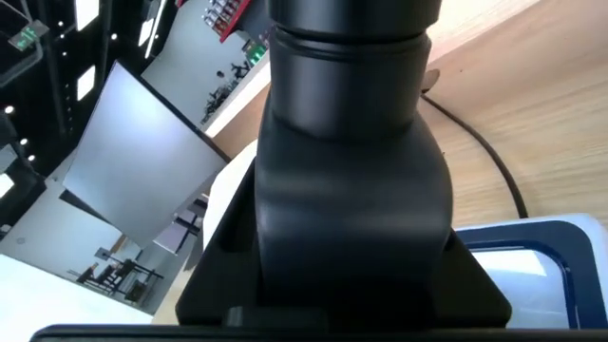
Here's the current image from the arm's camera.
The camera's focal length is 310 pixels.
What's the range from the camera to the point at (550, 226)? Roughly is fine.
Roughly 0.13 meters.

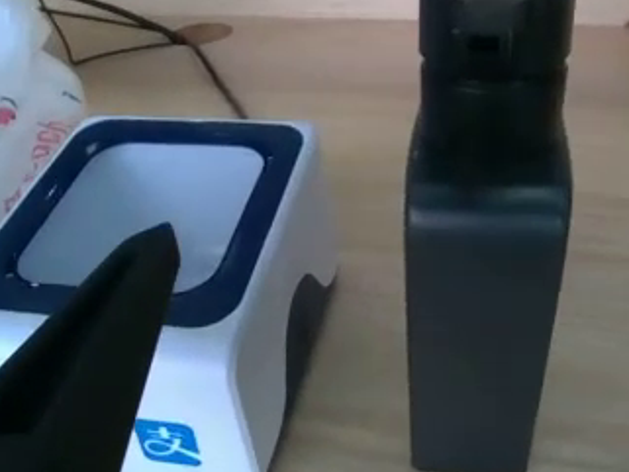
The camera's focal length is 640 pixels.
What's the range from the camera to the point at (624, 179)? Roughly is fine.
Roughly 0.32 meters.

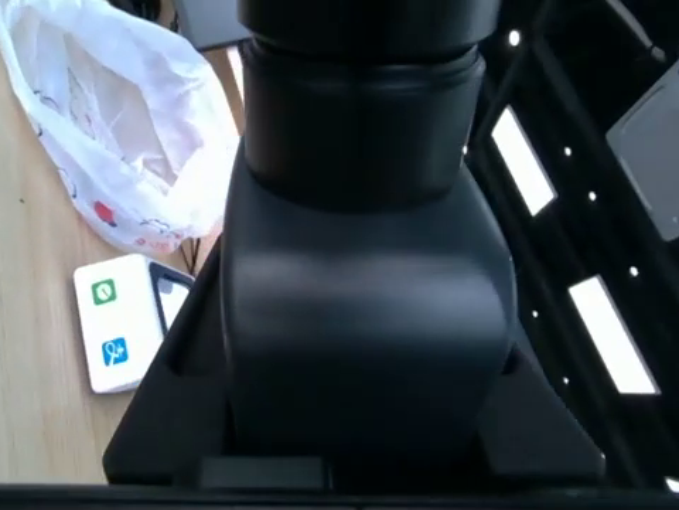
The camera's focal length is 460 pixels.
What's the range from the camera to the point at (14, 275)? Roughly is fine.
Roughly 0.29 meters.

